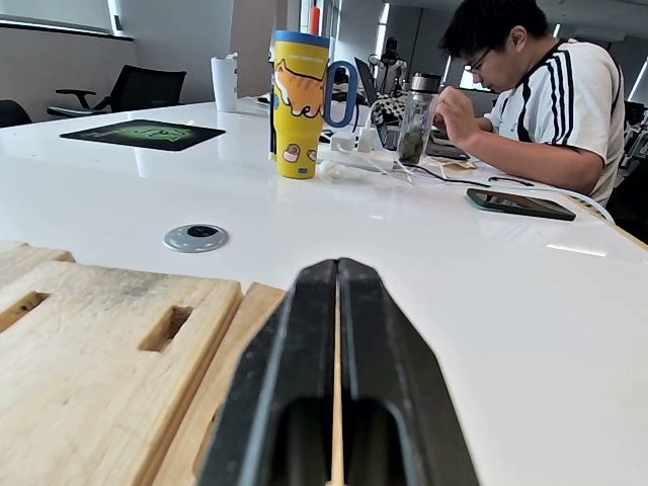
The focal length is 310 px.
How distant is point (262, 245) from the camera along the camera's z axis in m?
0.314

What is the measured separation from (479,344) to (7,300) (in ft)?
0.988

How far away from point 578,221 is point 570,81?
1.354ft

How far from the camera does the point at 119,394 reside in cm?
13.5

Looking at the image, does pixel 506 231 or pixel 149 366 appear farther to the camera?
pixel 506 231

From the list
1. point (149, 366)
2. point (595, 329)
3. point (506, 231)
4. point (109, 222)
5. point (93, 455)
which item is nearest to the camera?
point (93, 455)

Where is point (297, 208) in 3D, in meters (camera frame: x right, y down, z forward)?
(-0.044, -0.067, 0.413)

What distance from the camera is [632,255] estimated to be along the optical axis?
0.403 meters

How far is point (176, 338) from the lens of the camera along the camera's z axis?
16.4cm

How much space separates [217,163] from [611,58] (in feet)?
2.948

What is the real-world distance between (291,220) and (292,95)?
21.1 centimetres

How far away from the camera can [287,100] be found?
1.519ft

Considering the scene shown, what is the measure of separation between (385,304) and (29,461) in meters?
0.140

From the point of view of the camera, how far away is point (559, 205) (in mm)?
541

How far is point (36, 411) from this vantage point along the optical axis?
0.123m

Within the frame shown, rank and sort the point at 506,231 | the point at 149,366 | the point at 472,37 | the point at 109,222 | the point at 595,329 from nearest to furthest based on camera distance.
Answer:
the point at 149,366
the point at 595,329
the point at 109,222
the point at 506,231
the point at 472,37

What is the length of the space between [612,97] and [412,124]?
46.9 centimetres

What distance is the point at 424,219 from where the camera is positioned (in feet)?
1.414

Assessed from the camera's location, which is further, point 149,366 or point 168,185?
point 168,185

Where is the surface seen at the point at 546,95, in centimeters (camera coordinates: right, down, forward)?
(51.8, -38.8, 73.7)

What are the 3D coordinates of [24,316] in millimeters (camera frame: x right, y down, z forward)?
(-165, 32, 165)

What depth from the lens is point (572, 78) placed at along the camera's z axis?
686 mm
